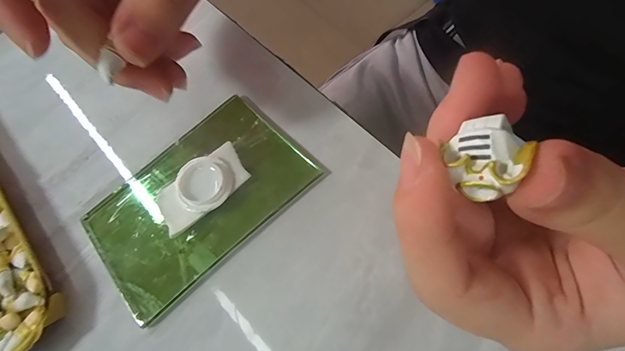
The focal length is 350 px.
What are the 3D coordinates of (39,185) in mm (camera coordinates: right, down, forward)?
(-145, 5, 183)

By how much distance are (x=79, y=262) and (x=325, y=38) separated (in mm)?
1181

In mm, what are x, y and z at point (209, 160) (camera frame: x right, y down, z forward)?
(-52, -8, 174)

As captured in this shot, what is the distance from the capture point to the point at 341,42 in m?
1.238

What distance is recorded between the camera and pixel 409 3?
1232 millimetres

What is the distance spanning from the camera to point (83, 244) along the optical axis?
0.170 metres

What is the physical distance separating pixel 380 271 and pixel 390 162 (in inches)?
2.14

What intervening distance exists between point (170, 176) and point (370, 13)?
1.229 meters

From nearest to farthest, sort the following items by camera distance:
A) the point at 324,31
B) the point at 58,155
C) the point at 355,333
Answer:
1. the point at 355,333
2. the point at 58,155
3. the point at 324,31

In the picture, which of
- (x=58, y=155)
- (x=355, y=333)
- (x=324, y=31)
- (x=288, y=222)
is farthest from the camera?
(x=324, y=31)

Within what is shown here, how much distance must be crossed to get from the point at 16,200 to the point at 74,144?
39mm

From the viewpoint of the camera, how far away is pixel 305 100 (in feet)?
0.633

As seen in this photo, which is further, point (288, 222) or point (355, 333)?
point (288, 222)

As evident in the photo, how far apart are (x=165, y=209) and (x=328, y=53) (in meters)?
1.170

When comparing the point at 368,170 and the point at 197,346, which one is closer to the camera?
the point at 197,346

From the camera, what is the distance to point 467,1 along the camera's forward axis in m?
0.325

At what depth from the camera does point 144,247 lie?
16.1cm

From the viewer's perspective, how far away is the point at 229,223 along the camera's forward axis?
16.4cm

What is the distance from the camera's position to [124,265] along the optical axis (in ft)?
0.522

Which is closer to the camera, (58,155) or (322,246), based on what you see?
(322,246)

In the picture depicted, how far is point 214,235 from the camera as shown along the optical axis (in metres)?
0.162

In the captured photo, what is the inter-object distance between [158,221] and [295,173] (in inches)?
2.71

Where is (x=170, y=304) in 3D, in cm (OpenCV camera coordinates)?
(-6.3, 5.8, 15.4)
